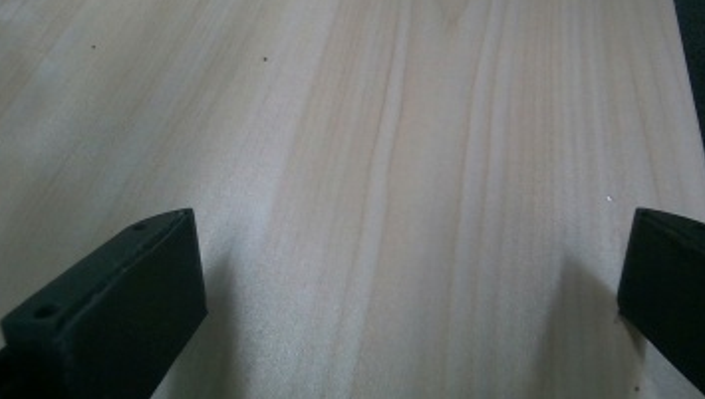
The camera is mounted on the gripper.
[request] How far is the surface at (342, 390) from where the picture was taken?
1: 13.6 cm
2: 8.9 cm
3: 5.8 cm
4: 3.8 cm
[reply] 2
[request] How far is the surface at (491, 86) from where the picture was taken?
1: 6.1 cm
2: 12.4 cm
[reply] 2
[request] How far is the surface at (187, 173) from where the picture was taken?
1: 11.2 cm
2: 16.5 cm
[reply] 1
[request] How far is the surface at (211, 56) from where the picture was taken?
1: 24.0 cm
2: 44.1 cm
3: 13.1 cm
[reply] 3
